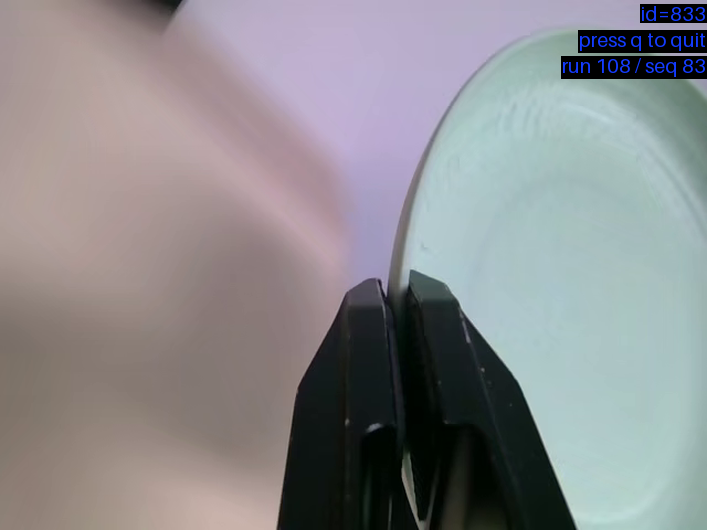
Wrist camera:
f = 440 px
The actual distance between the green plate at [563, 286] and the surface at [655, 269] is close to 5.6cm.
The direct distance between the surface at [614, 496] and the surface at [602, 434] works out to 1.9cm.
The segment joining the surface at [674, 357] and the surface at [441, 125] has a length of 13.1cm.
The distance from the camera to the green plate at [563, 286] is 13.9cm.
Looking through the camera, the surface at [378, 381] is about 6.4cm away.
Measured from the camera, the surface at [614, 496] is 13.4cm away.
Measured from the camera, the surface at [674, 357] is 16.0cm away.
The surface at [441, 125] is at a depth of 11.0cm.
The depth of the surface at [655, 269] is 16.5cm.
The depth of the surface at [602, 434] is 13.6cm.
